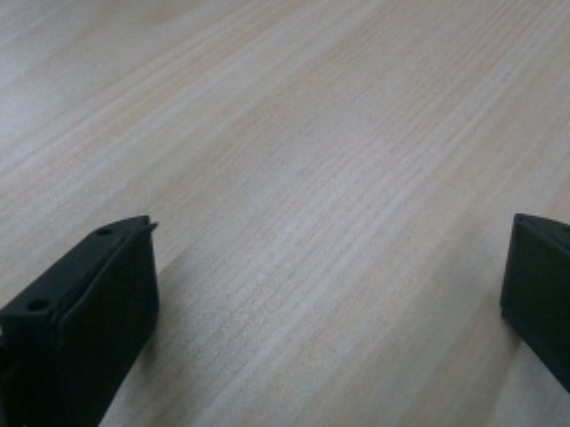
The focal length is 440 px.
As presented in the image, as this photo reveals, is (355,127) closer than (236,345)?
No

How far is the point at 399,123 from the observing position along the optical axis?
0.420ft

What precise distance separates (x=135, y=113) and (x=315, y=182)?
0.058 meters

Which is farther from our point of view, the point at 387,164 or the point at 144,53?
the point at 144,53

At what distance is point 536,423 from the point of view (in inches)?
3.56

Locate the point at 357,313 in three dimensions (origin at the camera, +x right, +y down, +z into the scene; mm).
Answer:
(17, 23, 102)

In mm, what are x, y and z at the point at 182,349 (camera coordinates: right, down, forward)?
(-23, 30, 99)

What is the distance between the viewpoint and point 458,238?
0.110m

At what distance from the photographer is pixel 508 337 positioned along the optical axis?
0.099m

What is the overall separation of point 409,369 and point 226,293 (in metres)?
0.045

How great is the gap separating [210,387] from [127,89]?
9.2cm

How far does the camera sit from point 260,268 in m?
0.108

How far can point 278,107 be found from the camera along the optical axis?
0.132 metres

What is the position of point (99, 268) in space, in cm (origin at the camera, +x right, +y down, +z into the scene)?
(-2.9, 0.9, 7.0)

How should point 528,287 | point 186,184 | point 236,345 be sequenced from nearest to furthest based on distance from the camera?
point 528,287, point 236,345, point 186,184

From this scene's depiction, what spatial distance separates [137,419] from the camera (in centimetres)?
9.2

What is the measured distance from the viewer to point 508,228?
4.40 inches

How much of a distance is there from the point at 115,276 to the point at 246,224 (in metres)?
0.045

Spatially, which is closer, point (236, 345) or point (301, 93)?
point (236, 345)

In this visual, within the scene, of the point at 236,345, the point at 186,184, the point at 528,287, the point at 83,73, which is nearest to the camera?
the point at 528,287

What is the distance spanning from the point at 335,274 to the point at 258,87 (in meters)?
0.065

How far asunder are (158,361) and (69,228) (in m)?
0.043

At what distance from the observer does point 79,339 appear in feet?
0.204
